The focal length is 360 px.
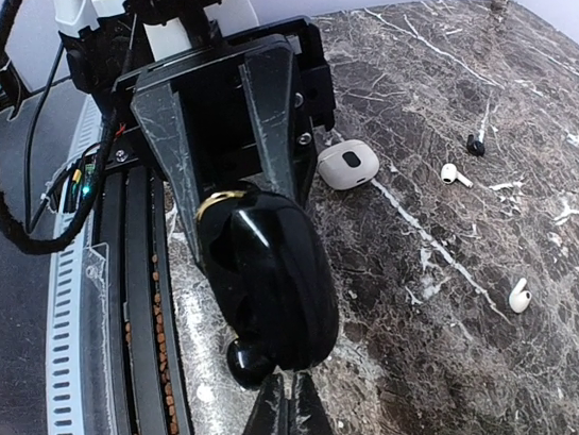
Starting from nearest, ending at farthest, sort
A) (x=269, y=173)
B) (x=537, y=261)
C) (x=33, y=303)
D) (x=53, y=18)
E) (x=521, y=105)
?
(x=269, y=173)
(x=537, y=261)
(x=33, y=303)
(x=521, y=105)
(x=53, y=18)

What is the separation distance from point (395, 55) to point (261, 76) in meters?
0.39

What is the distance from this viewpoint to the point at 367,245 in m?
0.29

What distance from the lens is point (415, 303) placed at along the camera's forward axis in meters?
0.26

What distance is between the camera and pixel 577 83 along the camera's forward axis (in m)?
0.39

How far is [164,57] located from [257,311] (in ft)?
0.41

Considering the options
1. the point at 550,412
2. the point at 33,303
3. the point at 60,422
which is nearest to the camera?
the point at 550,412

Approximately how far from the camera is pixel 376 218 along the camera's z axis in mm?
302

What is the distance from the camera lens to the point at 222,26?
0.482 feet

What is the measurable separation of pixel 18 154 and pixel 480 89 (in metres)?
0.64

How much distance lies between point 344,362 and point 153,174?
0.27 metres

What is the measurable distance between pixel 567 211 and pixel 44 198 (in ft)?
1.81

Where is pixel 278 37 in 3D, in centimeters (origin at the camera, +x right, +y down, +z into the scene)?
(-0.4, -7.5, 14.0)

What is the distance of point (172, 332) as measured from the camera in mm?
261

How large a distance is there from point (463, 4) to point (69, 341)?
2.543 ft

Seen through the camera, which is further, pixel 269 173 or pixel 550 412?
pixel 550 412

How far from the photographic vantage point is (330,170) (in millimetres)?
312

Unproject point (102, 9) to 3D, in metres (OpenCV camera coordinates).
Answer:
(-0.144, -0.159, 0.222)

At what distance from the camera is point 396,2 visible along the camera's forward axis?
599 millimetres

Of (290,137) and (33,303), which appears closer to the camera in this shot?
(290,137)

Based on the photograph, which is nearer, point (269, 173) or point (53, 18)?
point (269, 173)

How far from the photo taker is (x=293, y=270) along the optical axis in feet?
0.28

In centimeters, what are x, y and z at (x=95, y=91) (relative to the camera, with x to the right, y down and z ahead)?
(-21.8, -13.9, 35.1)
